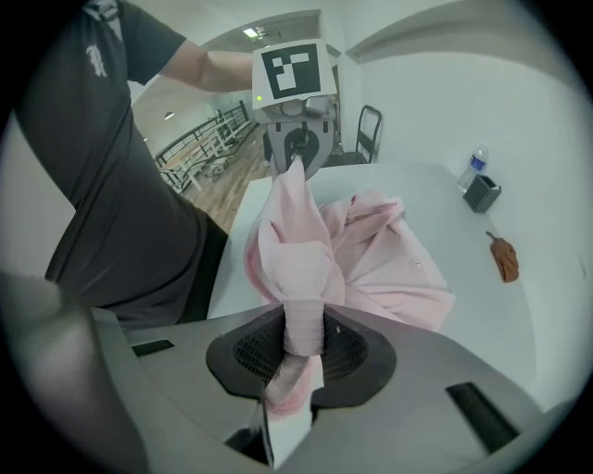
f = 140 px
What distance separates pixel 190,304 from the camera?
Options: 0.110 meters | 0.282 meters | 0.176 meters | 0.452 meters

0.282 meters

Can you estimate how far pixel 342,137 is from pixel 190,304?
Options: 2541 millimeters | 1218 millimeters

2541 millimeters

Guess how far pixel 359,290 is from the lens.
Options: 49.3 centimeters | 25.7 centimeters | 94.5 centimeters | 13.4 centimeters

25.7 centimeters

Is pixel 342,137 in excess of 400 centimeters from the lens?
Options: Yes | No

No

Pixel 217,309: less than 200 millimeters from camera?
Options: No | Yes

No

